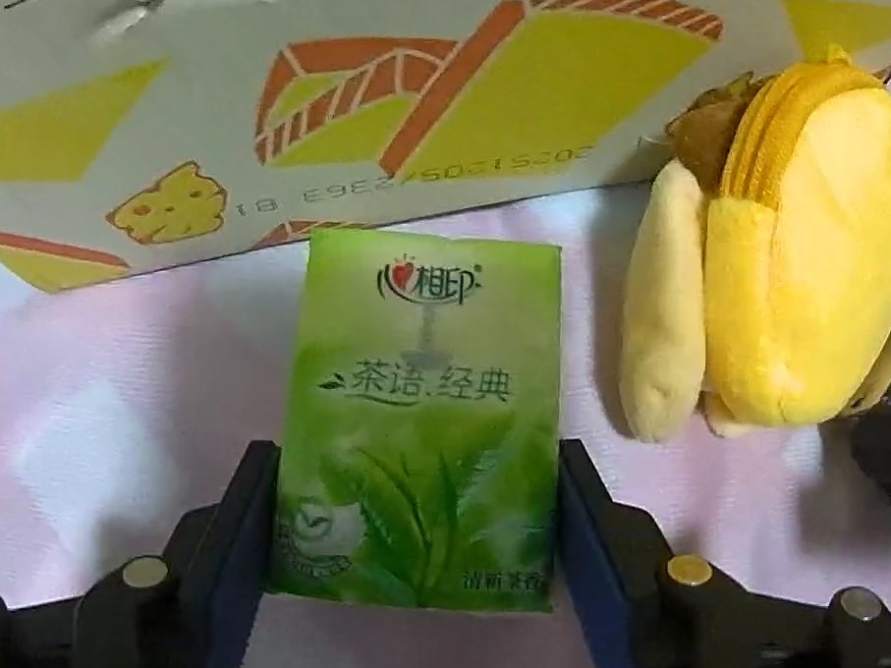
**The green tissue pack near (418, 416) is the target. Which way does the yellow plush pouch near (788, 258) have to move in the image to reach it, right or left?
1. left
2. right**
1. left

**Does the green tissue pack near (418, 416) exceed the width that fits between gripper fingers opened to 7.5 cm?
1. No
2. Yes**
1. No

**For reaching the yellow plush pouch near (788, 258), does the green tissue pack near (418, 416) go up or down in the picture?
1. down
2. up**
2. up

